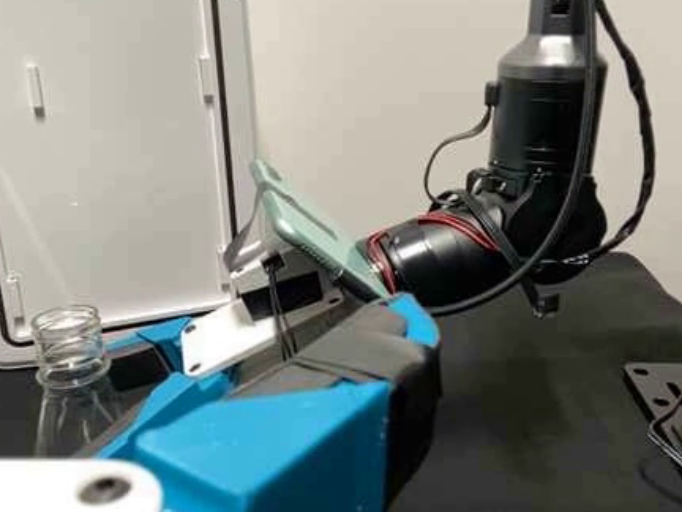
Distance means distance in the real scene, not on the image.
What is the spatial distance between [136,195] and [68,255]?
0.253 ft

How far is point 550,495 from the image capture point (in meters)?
0.42

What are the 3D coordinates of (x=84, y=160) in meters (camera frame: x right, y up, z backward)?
(-0.215, 0.080, -0.580)

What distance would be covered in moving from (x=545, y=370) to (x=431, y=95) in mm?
344

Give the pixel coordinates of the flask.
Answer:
(68, 356)

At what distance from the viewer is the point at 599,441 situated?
47.5 cm

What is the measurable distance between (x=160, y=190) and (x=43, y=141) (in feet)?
0.33

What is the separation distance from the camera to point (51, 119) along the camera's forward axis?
56.2cm

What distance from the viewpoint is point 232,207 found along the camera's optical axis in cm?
63.4

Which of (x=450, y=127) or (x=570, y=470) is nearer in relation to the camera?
(x=570, y=470)

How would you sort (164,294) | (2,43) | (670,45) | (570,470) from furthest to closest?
(670,45) → (164,294) → (2,43) → (570,470)

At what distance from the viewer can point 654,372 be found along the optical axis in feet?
1.79

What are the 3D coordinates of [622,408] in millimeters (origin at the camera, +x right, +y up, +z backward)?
(197, -107, -515)

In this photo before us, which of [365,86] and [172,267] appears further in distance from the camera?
[365,86]

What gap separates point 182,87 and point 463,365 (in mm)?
330

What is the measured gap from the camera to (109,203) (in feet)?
1.96

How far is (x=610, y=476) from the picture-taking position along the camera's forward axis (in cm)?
44.0

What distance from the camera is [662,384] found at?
0.53 metres
